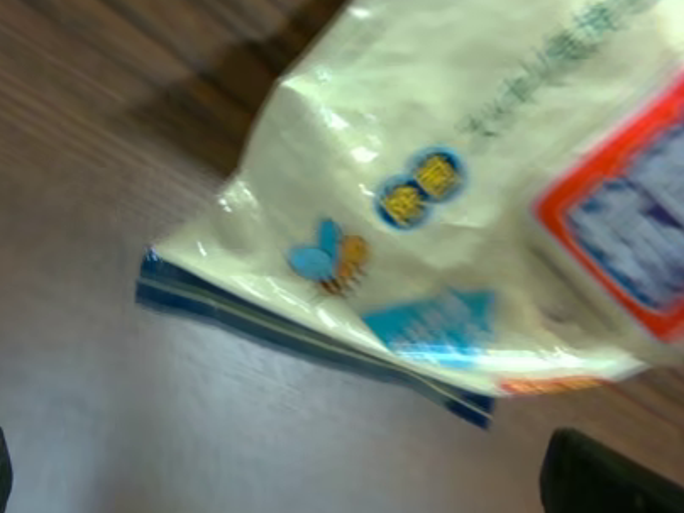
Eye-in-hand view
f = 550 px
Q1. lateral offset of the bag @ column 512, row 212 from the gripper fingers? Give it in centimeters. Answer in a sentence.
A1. The lateral move that lines the hand up with the bag @ column 512, row 212 is 5.1 centimeters right.

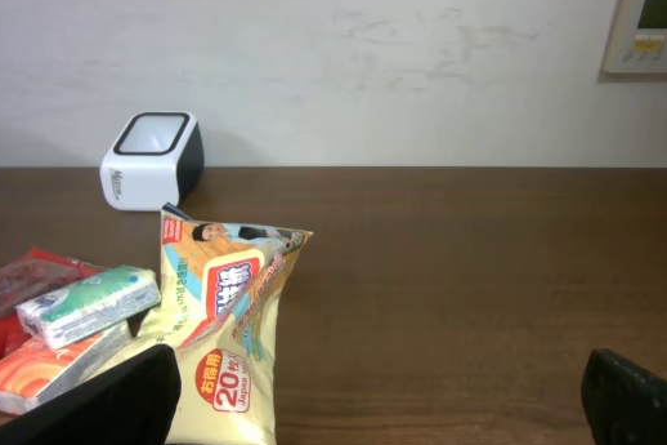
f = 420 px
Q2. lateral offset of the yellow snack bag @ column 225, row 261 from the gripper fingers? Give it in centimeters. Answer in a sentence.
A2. The lateral move that lines the hand up with the yellow snack bag @ column 225, row 261 is 12.4 centimeters left.

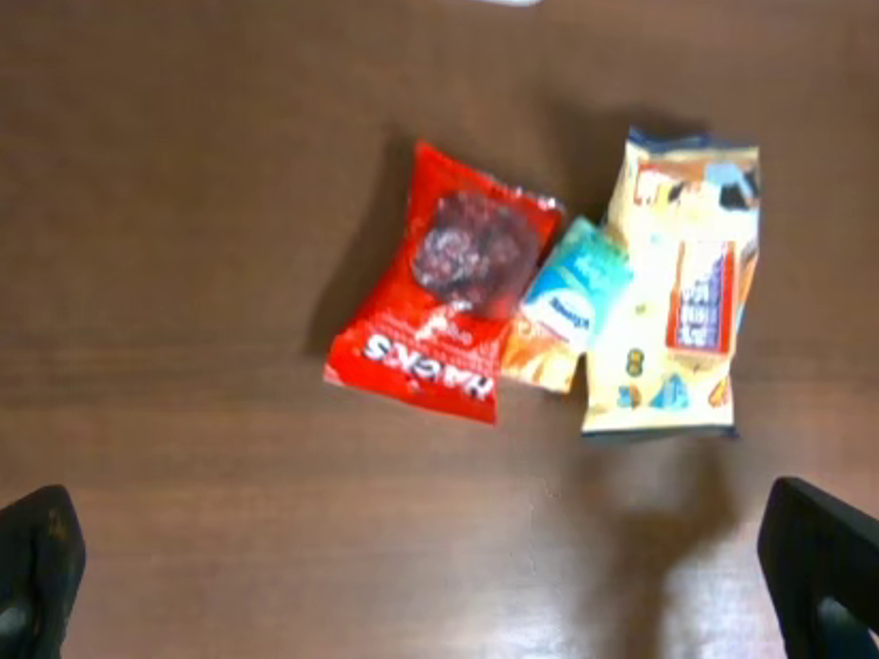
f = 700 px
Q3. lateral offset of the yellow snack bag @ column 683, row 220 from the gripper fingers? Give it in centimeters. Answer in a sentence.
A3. The lateral move that lines the hand up with the yellow snack bag @ column 683, row 220 is 17.6 centimeters right.

